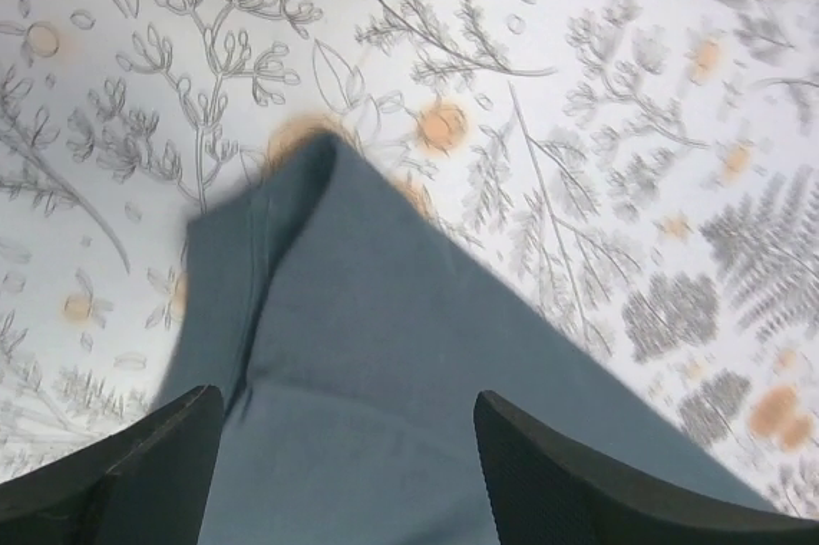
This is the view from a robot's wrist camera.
Query: Along the approach direction, how far must the gripper still advance to reach the floral cloth at <610, 141>?
(A) 5.8 in
(B) 3.5 in
Result: (A)
Query: How far to the side of the end effector does the floral cloth at <610, 141> lie?
(A) 4.7 in right
(B) 4.7 in left
Result: (A)
